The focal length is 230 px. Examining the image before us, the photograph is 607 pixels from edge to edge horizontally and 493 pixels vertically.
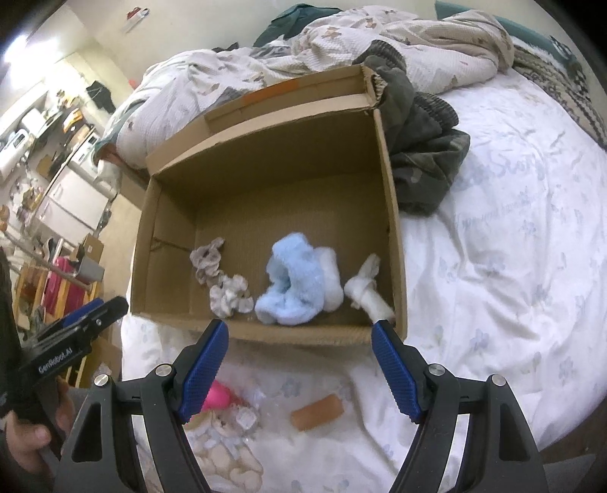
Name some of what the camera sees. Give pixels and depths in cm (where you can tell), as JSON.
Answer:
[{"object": "pink soft toy", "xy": [216, 396], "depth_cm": 21.0}, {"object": "grey-beige scrunchie", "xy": [206, 261], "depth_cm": 27.7}, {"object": "orange-brown roll", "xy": [317, 411], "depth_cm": 19.5}, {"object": "camouflage garment", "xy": [424, 159], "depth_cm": 21.2}, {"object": "open cardboard box", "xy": [288, 334]}, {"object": "paler scrunchie", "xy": [229, 296], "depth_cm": 25.0}]

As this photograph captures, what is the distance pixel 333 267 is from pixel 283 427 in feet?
0.574

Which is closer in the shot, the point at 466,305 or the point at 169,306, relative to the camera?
the point at 466,305

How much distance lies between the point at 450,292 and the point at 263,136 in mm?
242

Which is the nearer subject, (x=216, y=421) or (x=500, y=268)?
(x=500, y=268)

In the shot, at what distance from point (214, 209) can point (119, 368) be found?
1196 millimetres

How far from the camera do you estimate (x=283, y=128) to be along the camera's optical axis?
7.45 inches

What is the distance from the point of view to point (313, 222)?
27.0 centimetres

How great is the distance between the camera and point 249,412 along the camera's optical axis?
207 mm

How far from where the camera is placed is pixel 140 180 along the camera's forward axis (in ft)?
1.716

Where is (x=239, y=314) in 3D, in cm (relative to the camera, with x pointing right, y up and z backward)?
(-7.5, -6.3, -27.0)

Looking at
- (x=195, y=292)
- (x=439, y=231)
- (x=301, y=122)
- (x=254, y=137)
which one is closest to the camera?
(x=301, y=122)

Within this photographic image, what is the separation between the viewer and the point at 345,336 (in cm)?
15.4

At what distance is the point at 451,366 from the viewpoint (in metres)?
0.170

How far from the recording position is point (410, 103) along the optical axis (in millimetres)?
208

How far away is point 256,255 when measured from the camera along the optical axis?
0.287 metres

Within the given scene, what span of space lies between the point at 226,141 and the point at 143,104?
0.532m

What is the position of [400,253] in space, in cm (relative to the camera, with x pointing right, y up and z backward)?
(6.1, 0.6, -13.6)
